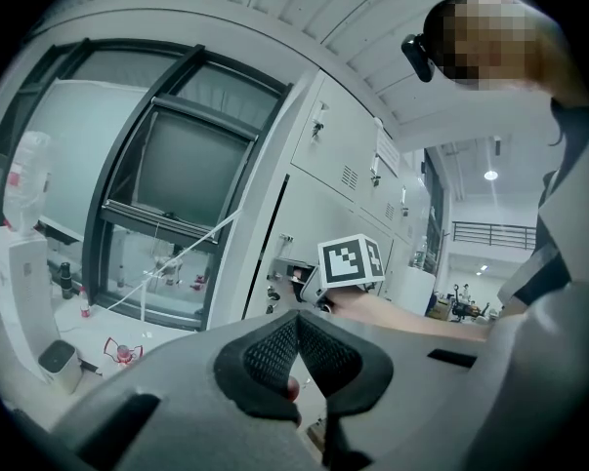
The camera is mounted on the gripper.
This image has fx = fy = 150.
(1) In terms of distance to the camera, which is greater: point x=390, y=139 or point x=176, y=267?
Solution: point x=176, y=267
(2) In terms of distance to the camera, which is greater: point x=306, y=209 or point x=382, y=315?
Solution: point x=306, y=209
(3) So which is further, point x=278, y=103 or point x=275, y=189?
Solution: point x=278, y=103
(4) How far off is point x=227, y=210 from whoever took this picture? Use cm. Round it.
Solution: 93 centimeters
(5) Calculate the distance from point x=227, y=210 to point x=382, y=315. Use cm. Round it.
Solution: 99 centimeters
(6) Please estimate how far point x=306, y=209 lies from point x=275, y=189. Use cm. Round it.
Solution: 10 centimeters
(7) How distant is point x=176, y=267 from point x=390, y=139? Use cm. Round it.
Solution: 160 centimeters
